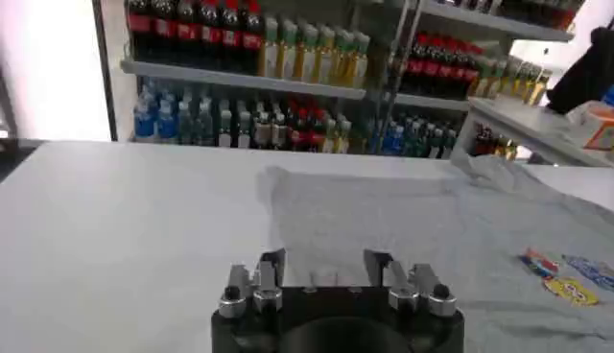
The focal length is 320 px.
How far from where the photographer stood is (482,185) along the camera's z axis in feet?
1.79

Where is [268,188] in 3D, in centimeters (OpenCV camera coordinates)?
(-5.2, 1.0, 41.3)

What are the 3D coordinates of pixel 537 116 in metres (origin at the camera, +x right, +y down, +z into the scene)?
(0.840, -0.234, 1.148)

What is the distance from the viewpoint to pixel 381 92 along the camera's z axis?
48.13 inches

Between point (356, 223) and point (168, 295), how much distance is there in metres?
0.22

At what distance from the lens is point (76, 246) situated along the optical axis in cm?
27.7

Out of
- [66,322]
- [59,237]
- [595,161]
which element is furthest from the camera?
[595,161]

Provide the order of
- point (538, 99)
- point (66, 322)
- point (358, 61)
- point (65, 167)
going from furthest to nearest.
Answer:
point (538, 99) > point (358, 61) > point (65, 167) > point (66, 322)

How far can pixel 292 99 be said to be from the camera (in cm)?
138.2

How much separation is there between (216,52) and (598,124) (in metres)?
1.20

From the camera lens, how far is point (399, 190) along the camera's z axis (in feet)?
1.56

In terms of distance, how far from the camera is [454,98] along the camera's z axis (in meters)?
1.40

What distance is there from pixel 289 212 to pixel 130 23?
988mm

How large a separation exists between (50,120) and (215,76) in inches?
44.69

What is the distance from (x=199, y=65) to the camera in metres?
1.09

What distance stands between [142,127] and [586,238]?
1253mm

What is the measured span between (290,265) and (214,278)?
0.234 feet

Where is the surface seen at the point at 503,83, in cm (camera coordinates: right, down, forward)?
(90.8, -45.0, 146.2)

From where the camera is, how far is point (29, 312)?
0.22 meters

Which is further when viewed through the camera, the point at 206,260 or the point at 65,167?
the point at 65,167

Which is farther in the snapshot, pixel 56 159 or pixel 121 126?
pixel 121 126

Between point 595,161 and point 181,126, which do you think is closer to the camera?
point 595,161

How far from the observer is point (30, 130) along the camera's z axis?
162.0 cm
